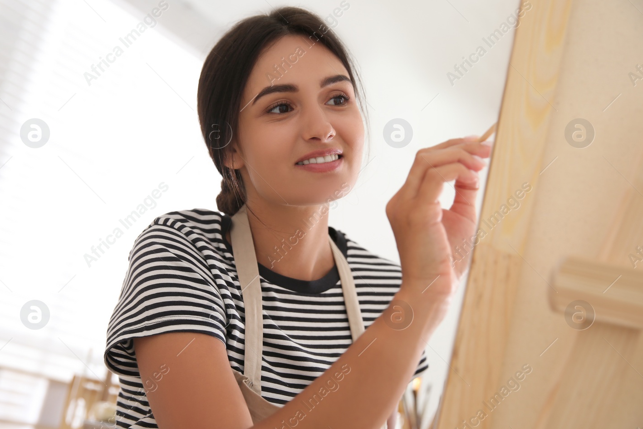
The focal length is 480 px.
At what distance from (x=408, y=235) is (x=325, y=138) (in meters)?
0.17

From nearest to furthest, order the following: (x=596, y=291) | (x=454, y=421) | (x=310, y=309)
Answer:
(x=596, y=291)
(x=454, y=421)
(x=310, y=309)

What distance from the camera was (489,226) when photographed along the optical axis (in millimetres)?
372

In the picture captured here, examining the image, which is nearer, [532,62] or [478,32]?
[532,62]

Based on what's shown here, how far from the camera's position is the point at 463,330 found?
1.18 ft

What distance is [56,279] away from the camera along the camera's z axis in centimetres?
119

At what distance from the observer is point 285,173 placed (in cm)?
51

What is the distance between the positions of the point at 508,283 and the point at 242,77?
354mm

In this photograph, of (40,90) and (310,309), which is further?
(40,90)

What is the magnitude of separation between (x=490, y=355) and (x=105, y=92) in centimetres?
121

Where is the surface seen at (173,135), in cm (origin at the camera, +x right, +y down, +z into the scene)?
(-41, -22, 134)

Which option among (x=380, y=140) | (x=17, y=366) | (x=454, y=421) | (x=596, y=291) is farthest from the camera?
(x=17, y=366)

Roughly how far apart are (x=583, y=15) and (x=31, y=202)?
1222 millimetres

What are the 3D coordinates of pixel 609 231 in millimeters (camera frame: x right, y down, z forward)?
(193, 12, 331)

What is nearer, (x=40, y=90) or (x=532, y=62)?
(x=532, y=62)

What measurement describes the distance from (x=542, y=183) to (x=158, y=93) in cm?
117

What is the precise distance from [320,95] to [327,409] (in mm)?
327

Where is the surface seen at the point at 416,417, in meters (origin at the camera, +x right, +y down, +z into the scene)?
(0.15, 0.32, 0.77)

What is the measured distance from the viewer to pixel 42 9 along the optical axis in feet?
3.97

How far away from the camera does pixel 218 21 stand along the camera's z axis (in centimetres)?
125

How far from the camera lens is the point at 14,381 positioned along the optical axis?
121 cm

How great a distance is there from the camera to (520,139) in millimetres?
384

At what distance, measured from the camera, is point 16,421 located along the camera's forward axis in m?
1.22
